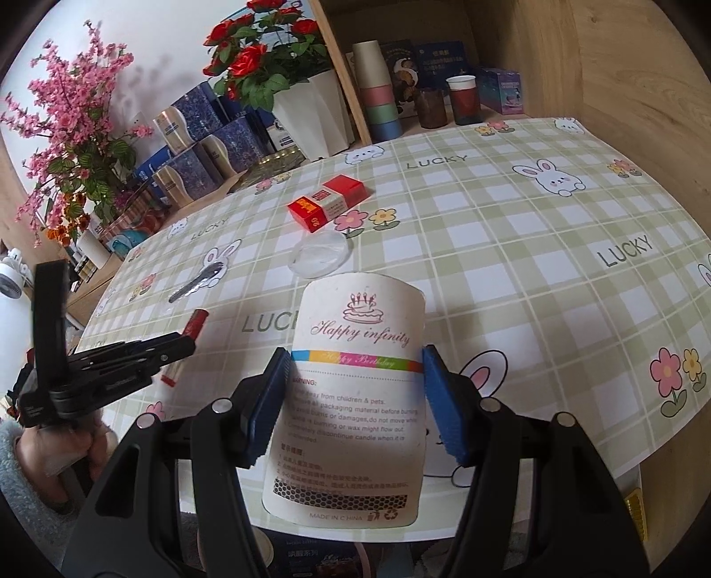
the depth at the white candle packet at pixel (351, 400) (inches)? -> 3.7 inches.
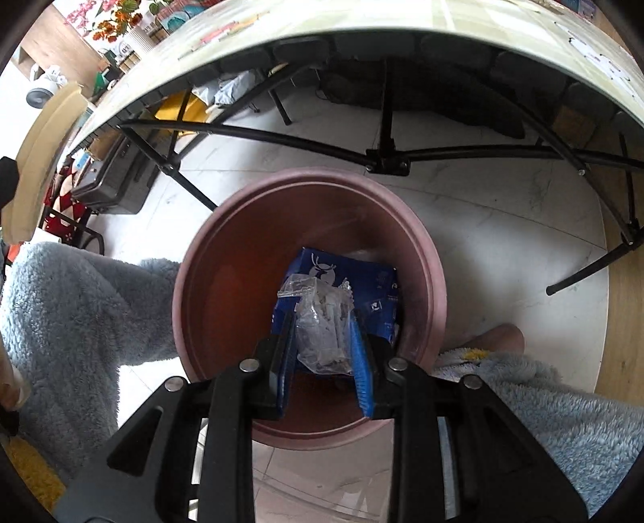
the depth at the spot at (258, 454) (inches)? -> 18.9 inches.
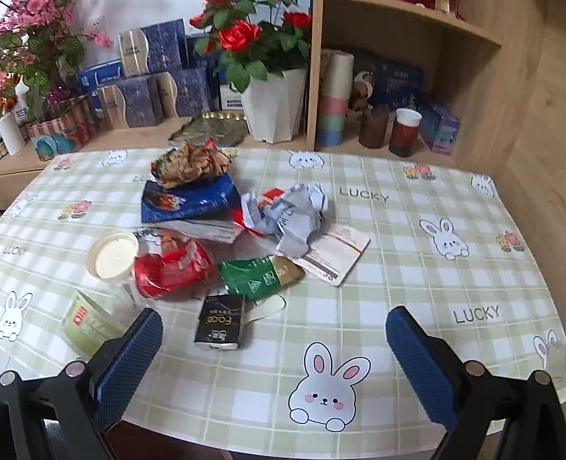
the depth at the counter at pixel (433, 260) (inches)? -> 14.9 inches.
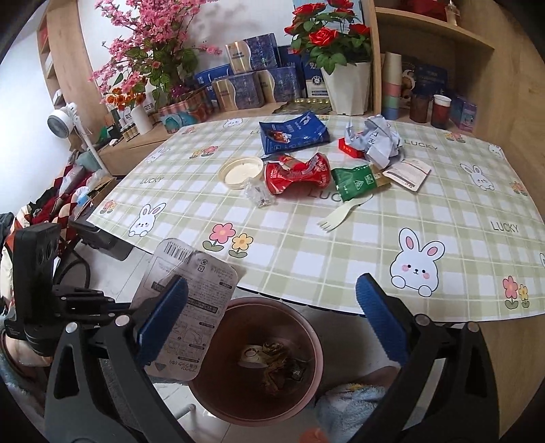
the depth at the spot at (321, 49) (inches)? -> 17.4 inches.
